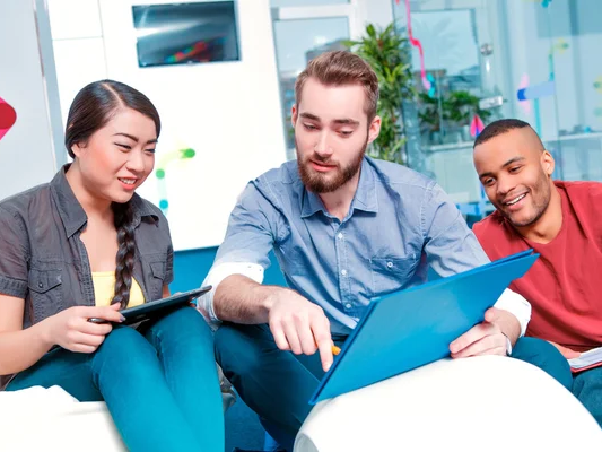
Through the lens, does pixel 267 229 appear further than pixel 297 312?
Yes

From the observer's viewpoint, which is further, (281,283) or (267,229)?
(281,283)

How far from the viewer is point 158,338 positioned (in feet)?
4.87

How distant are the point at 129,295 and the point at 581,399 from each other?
1121 millimetres

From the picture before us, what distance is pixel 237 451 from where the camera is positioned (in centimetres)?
196

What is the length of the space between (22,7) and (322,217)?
2.20 metres

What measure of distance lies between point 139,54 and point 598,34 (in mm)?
3173

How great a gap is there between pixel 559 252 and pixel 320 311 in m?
1.01

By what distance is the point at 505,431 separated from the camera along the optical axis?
1012 millimetres

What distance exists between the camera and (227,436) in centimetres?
216

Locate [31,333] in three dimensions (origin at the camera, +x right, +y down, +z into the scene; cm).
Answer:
(-56, 22, 141)

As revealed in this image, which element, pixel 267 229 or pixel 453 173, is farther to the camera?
pixel 453 173

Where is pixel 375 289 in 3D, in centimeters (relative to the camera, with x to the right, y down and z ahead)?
(20, 17, 179)

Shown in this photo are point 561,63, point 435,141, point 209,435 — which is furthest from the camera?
point 435,141

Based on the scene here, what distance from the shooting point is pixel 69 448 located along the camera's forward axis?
1240 millimetres

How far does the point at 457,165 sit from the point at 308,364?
3770 millimetres

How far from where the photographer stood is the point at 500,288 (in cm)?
118

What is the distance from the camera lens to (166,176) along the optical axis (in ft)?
16.8

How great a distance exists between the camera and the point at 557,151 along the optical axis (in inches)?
152

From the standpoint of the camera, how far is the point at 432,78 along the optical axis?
543cm

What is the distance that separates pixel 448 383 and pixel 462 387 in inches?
0.8

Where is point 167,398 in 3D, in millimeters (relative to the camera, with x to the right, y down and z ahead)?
(-233, 301, 1184)

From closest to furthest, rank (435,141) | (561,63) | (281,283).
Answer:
(561,63)
(281,283)
(435,141)
